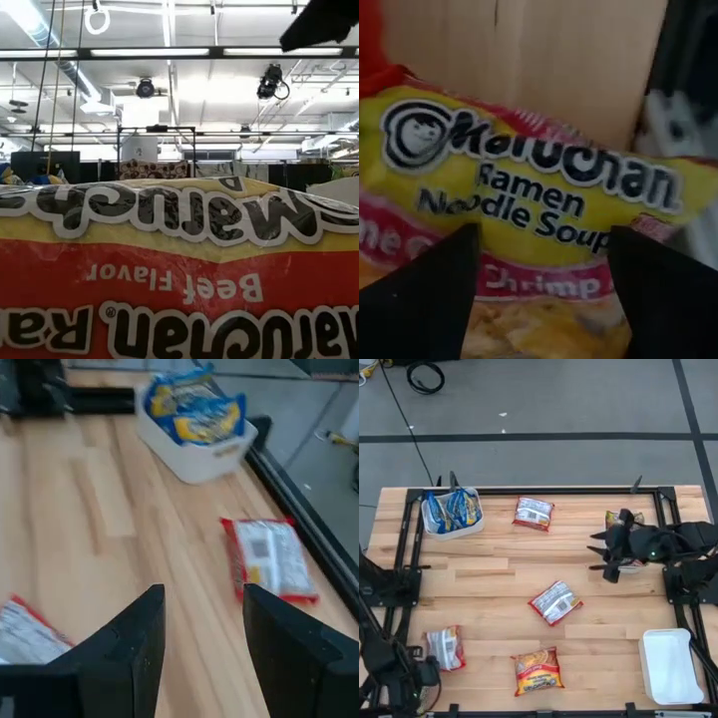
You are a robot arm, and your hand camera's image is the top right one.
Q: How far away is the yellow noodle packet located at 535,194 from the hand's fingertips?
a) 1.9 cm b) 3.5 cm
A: a
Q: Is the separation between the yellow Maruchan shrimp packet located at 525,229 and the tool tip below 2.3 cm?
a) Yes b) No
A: a
